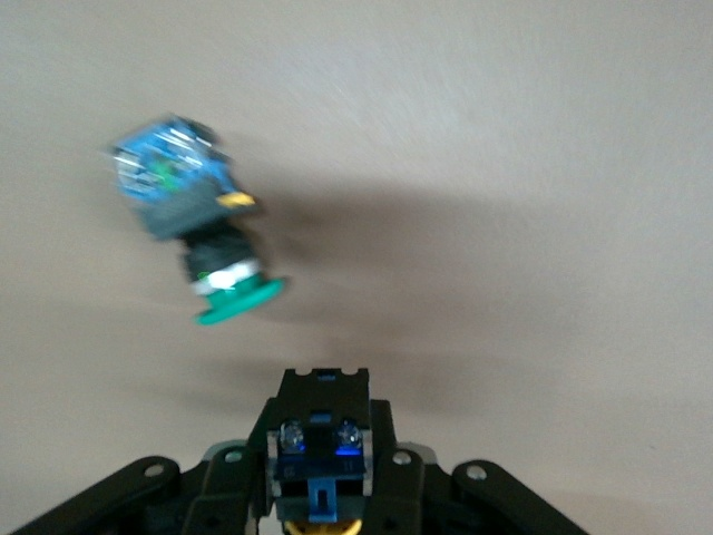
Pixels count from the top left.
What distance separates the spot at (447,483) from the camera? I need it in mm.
About 112 mm from the camera.
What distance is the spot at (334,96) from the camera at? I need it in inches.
It's about 7.1 in away.
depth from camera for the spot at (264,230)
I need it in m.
It's 0.194 m away.
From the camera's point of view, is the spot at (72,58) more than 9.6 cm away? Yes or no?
Yes.
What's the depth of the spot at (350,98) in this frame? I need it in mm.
It's roughly 179 mm from the lens.
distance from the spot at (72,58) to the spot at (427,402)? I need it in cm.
It's about 22.0 cm.
